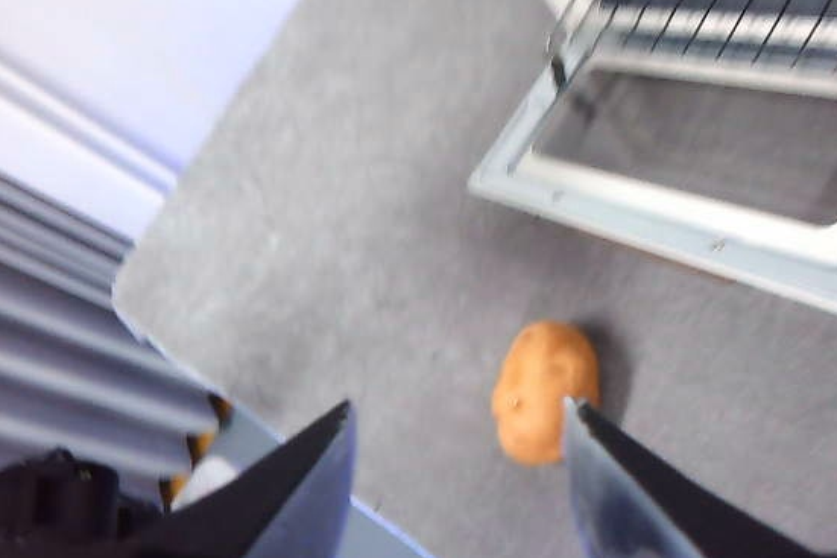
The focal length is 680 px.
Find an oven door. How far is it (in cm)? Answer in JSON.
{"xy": [716, 168], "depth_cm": 47.2}
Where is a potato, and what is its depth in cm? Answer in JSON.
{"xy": [547, 393], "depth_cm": 40.6}
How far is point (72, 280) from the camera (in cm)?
160.3
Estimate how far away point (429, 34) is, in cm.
72.4
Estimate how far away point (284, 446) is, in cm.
10.7
